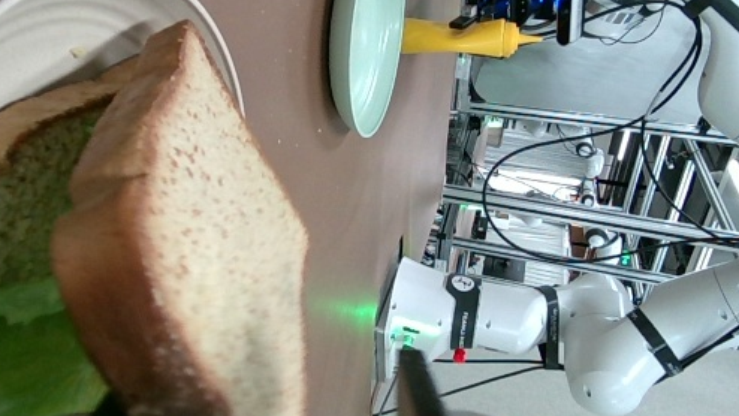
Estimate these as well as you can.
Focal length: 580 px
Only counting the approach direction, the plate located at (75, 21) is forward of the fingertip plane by 49 millimetres.
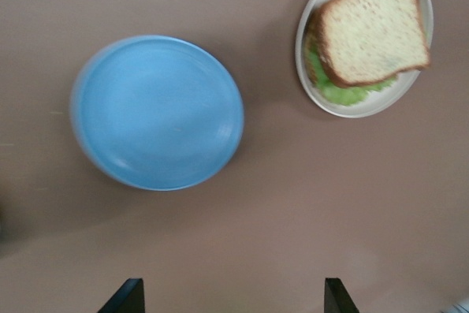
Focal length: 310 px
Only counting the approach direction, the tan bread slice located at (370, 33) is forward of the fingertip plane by 205 millimetres.
